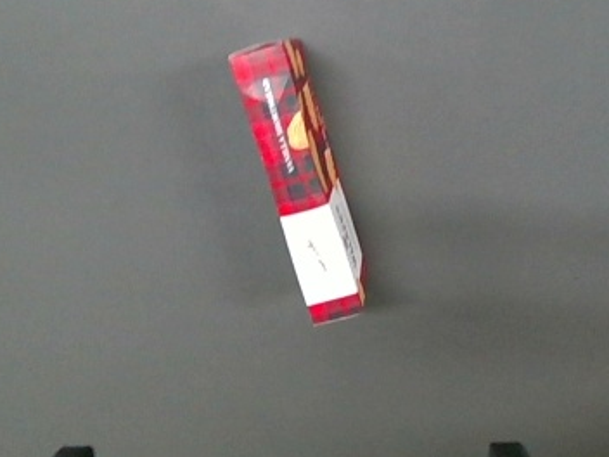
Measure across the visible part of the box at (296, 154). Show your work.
True span ~ 21.0 cm
Endpoints: (262, 45), (348, 315)
Span in the image = sqrt((348 - 262)**2 + (315 - 45)**2) = 283 px
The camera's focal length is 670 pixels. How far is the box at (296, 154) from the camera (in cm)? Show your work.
Distance = focal length * true span / span in the image = 670 * 21.0 / 283 = 49.7 cm
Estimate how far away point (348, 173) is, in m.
0.59
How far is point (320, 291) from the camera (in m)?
0.51
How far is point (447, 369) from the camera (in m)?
0.64
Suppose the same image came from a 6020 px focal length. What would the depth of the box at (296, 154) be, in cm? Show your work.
Distance = focal length * true span / span in the image = 6020 * 21.0 / 283 = 446.7 cm
